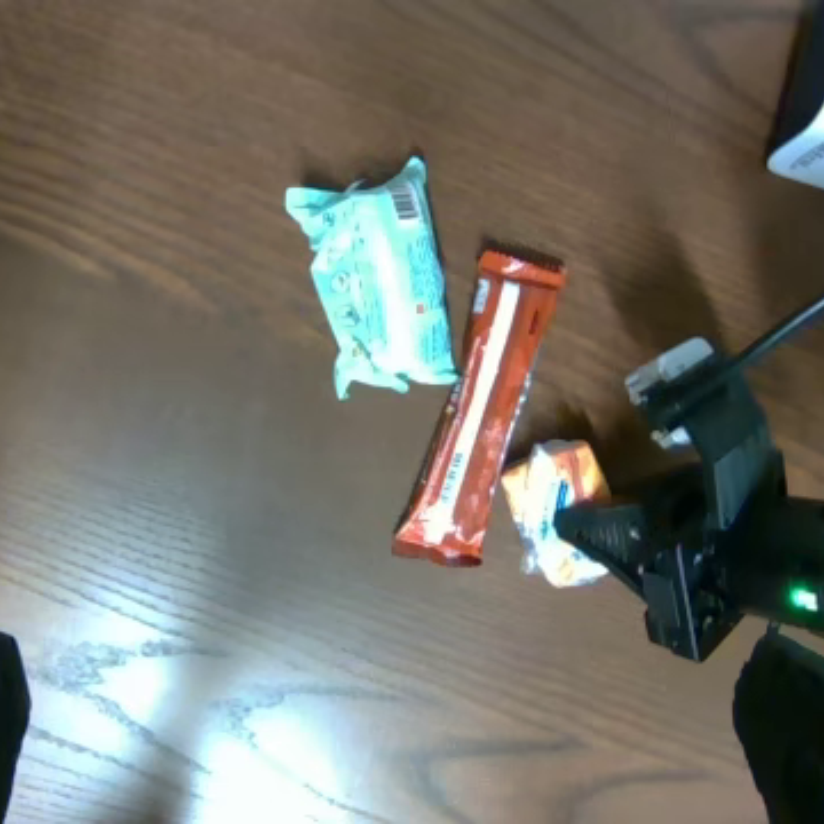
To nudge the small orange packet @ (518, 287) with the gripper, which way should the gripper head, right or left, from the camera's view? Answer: right
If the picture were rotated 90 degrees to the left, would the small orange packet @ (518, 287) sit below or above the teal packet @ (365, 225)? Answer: above
